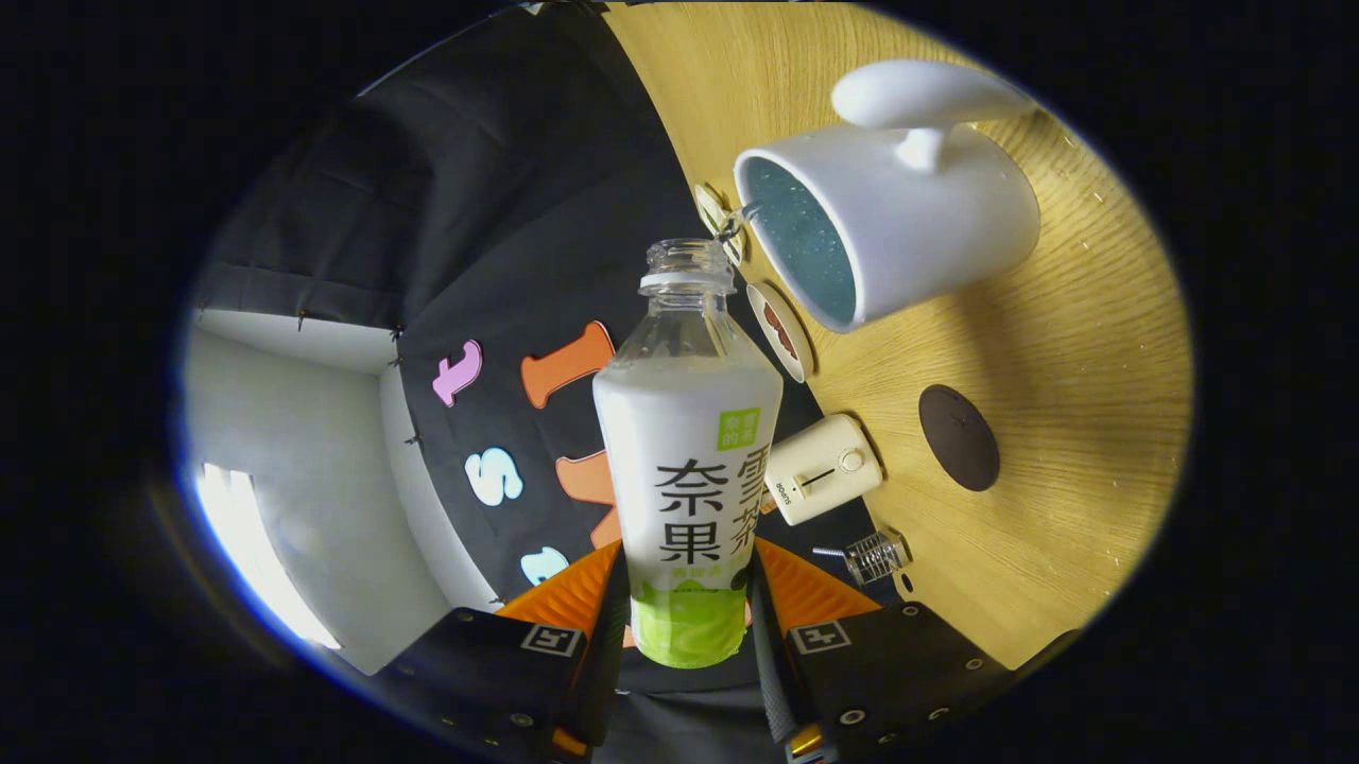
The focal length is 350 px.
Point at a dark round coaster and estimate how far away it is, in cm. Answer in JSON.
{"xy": [956, 428], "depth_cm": 17.0}
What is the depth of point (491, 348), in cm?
97.7
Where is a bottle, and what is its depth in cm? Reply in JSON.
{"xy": [686, 385], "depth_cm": 8.2}
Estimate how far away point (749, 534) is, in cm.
10.8
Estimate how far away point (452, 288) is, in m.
1.073
